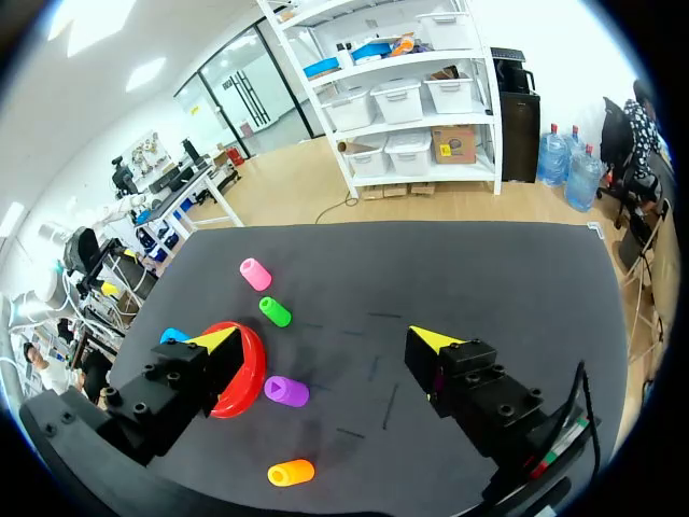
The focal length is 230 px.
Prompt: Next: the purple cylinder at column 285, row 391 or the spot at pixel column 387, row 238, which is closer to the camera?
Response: the purple cylinder at column 285, row 391

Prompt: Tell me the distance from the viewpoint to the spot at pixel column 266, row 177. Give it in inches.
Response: approximately 113.7 in

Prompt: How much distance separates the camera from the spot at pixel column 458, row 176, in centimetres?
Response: approximately 125.5 cm

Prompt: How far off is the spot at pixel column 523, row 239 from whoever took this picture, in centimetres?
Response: approximately 26.1 cm

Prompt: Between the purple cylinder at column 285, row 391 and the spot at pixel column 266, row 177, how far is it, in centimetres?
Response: approximately 303.4 cm

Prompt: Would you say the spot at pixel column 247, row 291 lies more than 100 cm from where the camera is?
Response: no

